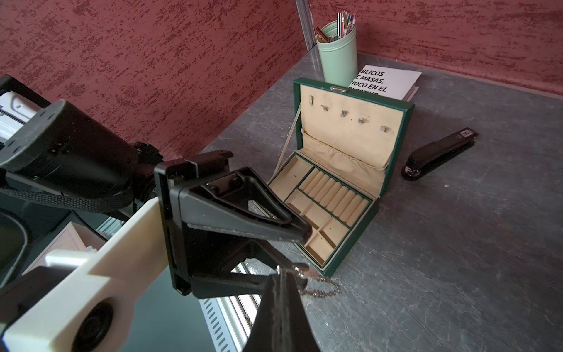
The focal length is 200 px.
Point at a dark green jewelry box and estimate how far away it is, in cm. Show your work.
Location: (331, 181)
Opposite edges: (280, 167), (383, 193)
Apparent size = sqrt((383 - 280)^2 + (193 - 167)^2) = 106 px
Real size ≈ 23.9 cm
Depth = focal length * real size / apparent size = 200 * 23.9 / 106 = 45.1 cm
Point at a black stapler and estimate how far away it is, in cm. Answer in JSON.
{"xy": [429, 157], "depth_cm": 38.9}
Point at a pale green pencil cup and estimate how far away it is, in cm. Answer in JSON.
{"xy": [339, 53], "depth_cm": 54.5}
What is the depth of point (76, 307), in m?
0.07
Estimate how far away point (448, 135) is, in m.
0.45
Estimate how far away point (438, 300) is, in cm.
32.4
